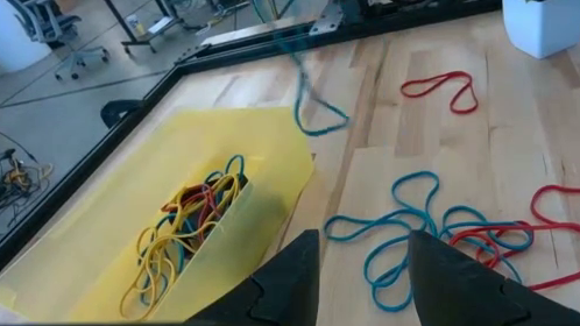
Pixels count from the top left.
(1) The white pot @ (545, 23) sits on which side of the fingers, left or right?
Solution: right
(2) Before grasping the translucent yellow bin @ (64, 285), what lateral and vertical alignment move is needed in cm?
Solution: 25.9 cm left, 15.6 cm down
(3) Determine the axial distance between the fingertips and the white pot. [cm]
Solution: 31.7 cm
